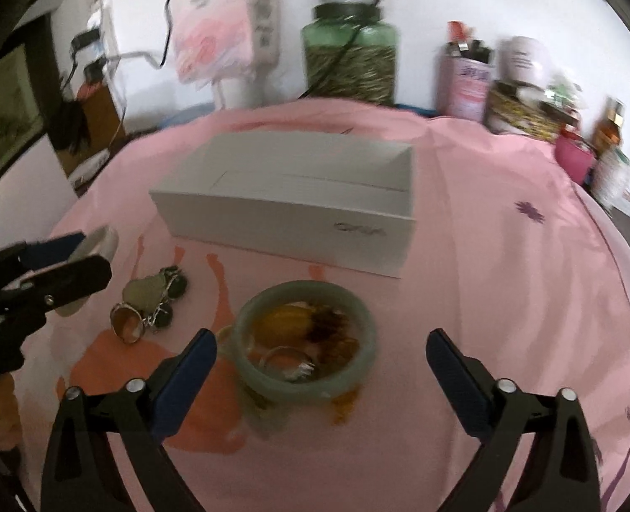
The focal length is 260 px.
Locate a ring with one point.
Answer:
(289, 363)

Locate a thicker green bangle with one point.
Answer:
[298, 288]

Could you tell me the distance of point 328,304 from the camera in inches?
5.11

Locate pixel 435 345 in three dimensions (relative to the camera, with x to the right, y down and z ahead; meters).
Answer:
(0.050, 0.037, 0.093)

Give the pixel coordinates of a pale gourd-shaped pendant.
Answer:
[143, 290]

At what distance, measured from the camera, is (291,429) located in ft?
0.33

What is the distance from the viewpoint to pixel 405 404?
0.340 ft

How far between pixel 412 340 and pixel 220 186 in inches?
8.29

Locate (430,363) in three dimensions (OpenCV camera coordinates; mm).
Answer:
(50, 46, 96)

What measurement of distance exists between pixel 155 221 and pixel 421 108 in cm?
38.2

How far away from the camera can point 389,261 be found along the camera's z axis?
0.471 feet

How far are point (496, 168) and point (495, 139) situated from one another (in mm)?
38

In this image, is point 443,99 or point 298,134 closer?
point 298,134

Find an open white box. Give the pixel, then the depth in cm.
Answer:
(289, 221), 14.3 cm

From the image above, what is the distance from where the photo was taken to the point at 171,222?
183 millimetres

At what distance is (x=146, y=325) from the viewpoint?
140 mm

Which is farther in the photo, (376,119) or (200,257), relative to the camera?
(376,119)

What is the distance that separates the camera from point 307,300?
0.14 m

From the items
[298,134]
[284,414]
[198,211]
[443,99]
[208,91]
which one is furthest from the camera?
[208,91]

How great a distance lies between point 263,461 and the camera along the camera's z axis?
3.55 inches

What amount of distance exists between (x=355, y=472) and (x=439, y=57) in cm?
44.2
